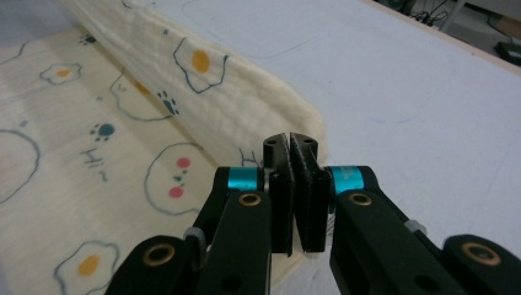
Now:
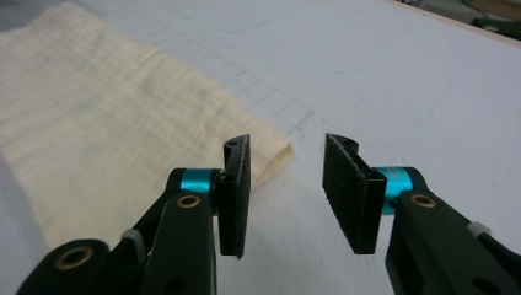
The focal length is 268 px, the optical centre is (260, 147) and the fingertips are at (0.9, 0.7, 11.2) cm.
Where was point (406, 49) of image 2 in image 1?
[455, 97]
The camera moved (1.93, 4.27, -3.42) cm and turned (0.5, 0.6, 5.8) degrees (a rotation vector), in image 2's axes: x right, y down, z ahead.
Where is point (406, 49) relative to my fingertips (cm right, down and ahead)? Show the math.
Same point in image 1: (455, 97)
Lens distortion: small
Corrected for the turn = (455, 97) rotated by (-0.5, -0.6, -5.8) degrees = (445, 81)
Disparity in x = 445 - 406 = 39 px
Pixels from centre = 445 - 260 = 185 px
Depth = (focal length * move right - pixels from centre * move ahead) / disparity = (268 * 1.93 - 185 * (-3.42)) / 39 = (517.24 - (-632.7)) / 39 = 1149.94 / 39 = 29.5 cm
Right of the camera = (x - centre x) * depth / focal length = (406 - 260) * 29.5 / 268 = 16.1 cm
Down from the camera = (y - centre y) * depth / focal length = (49 - 147) * 29.5 / 268 = -10.8 cm
From the fingertips = (right, down, depth) - fingertips = (16.1, -10.8, 29.5) - (0.9, 0.7, 11.2) = (15.2, -11.5, 18.3) cm
Between the fingers? no
